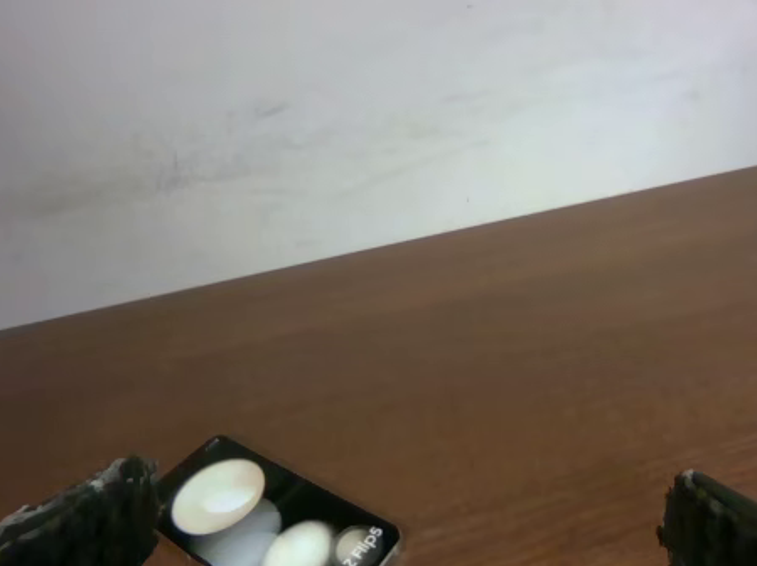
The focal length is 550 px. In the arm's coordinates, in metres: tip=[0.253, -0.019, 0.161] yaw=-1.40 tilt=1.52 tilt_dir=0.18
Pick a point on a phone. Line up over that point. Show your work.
Phone: at (297, 548)
Going straight down, the gripper lands: below the picture
Error right in the picture ≈ -0.096 m
Error up in the picture ≈ 0.120 m
Picture right, in the arm's axes = (cos(yaw), sin(yaw)) = (cos(-1.40), sin(-1.40)) = (0.170, -0.985)
Picture up, in the arm's axes = (-sin(yaw), cos(yaw)) = (0.985, 0.170)
Move = error right * picture right + error up * picture up = -0.096 * (0.170, -0.985) + 0.120 * (0.985, 0.170) = (0.102, 0.115) m
Goal = tip + move = (0.253, -0.019) + (0.102, 0.115) = (0.355, 0.096) m
Distance to move = sqrt(0.102^2 + 0.115^2) = 0.154 m
Lined up before moving (within 0.02 m)? 0.154 >= 0.02, so no
